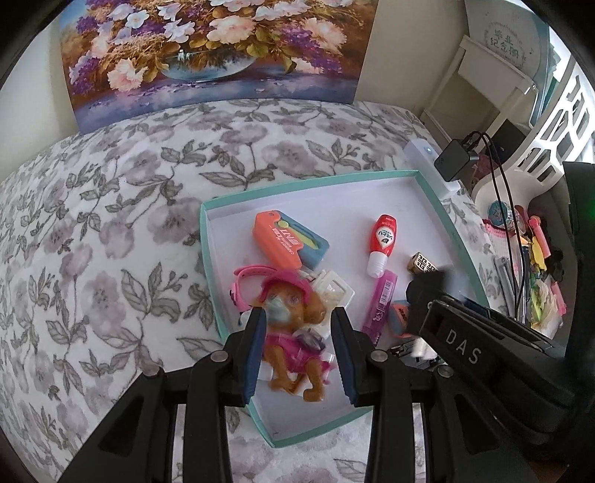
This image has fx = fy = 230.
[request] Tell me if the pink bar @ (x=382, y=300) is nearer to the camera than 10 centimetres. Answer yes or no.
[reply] no
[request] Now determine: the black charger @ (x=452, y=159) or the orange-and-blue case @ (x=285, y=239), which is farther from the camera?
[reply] the black charger
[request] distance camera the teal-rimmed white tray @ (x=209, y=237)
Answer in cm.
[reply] 21.5 centimetres
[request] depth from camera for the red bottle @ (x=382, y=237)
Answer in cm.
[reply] 23.3 centimetres
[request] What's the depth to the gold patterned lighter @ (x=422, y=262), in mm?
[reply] 233 millimetres
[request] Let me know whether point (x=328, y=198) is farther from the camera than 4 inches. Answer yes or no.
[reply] yes
